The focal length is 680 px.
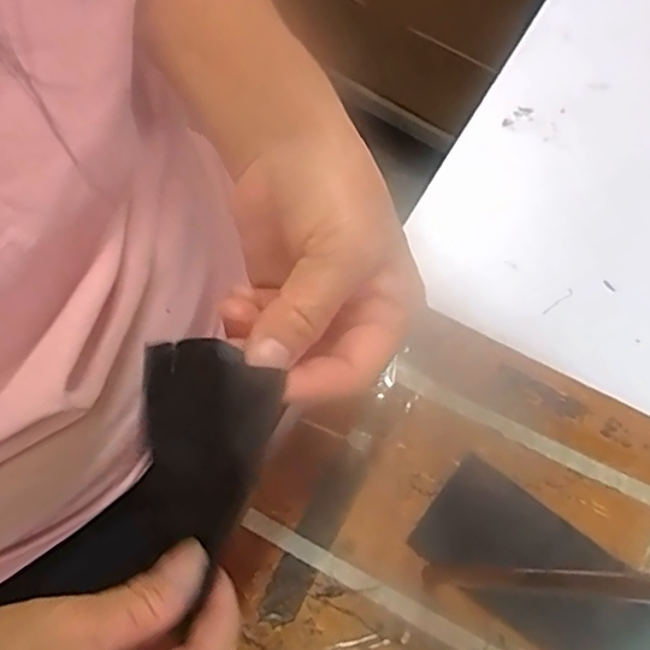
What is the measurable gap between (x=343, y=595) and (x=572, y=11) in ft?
1.23

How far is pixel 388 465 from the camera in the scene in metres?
0.33

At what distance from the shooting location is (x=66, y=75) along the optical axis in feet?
0.77

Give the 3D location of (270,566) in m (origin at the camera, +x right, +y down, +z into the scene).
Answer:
(-0.025, 0.112, 0.311)

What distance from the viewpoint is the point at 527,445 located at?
334mm

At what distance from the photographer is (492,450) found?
331 mm

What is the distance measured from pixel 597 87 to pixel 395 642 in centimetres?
33.5

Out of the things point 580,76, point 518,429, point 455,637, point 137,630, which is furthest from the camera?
point 580,76

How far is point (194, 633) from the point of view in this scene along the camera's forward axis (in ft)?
0.73

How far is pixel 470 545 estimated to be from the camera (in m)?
0.31

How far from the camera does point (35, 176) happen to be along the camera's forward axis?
0.767 feet

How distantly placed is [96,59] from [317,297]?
11.7cm

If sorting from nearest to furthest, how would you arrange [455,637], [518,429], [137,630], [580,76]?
[137,630] → [455,637] → [518,429] → [580,76]

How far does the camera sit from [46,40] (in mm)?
224

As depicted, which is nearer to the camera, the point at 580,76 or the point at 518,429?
the point at 518,429

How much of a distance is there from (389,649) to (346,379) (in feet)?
0.47

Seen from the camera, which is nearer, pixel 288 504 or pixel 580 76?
pixel 288 504

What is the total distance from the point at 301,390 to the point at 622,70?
1.059ft

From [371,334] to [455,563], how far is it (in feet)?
0.45

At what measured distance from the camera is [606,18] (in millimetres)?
437

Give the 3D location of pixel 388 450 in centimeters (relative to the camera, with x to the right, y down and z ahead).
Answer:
(3.1, 6.2, 33.1)

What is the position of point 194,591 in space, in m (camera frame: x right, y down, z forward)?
(-0.047, 0.095, 0.238)

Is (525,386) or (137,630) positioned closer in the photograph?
(137,630)
